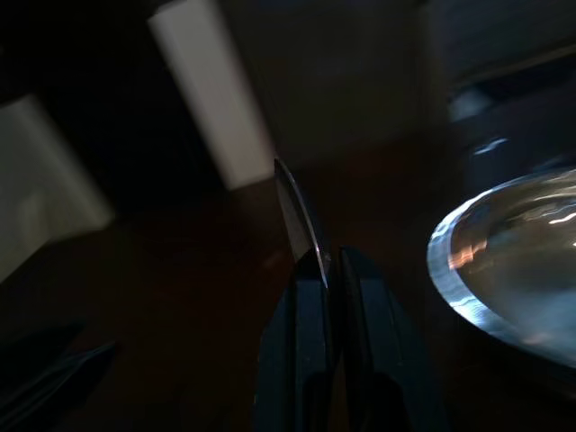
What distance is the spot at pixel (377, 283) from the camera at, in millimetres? 85
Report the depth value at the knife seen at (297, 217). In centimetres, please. 11.7
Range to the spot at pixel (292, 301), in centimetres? 8.3
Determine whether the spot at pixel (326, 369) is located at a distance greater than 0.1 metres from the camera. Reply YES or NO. NO
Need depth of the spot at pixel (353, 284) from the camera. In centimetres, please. 8.5
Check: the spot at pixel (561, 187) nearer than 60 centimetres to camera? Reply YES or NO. YES
